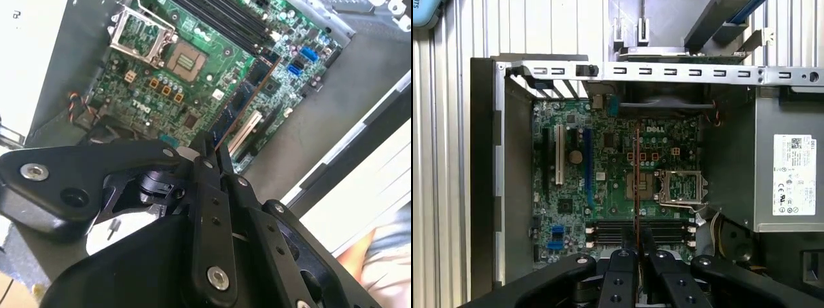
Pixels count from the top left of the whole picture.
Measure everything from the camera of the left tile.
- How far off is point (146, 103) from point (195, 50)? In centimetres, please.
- Around 9.7cm
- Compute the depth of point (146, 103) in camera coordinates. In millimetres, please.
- Around 368mm
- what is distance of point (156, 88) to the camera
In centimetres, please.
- Around 35.8cm
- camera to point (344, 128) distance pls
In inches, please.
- Around 10.5in
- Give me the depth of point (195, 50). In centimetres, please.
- Around 33.1cm
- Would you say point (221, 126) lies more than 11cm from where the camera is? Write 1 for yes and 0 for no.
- 1
